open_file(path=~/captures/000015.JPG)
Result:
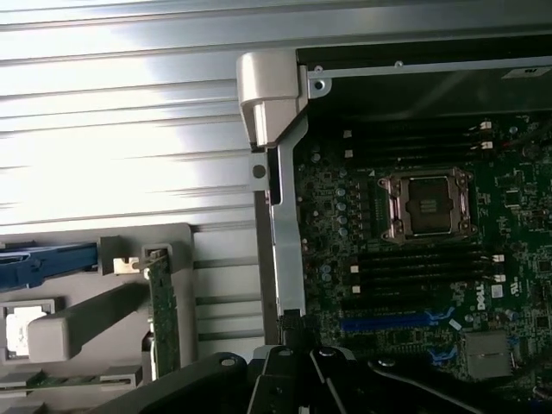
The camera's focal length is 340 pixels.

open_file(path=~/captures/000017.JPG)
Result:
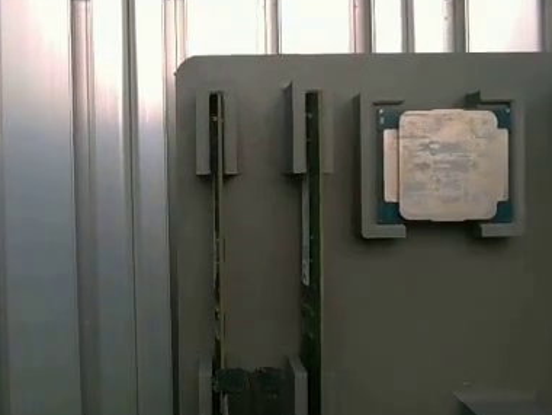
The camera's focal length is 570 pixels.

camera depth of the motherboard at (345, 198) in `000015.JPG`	35.3 centimetres
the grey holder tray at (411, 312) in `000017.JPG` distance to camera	24.5 centimetres
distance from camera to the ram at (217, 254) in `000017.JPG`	23.0 centimetres
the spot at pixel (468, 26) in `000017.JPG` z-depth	25.1 centimetres
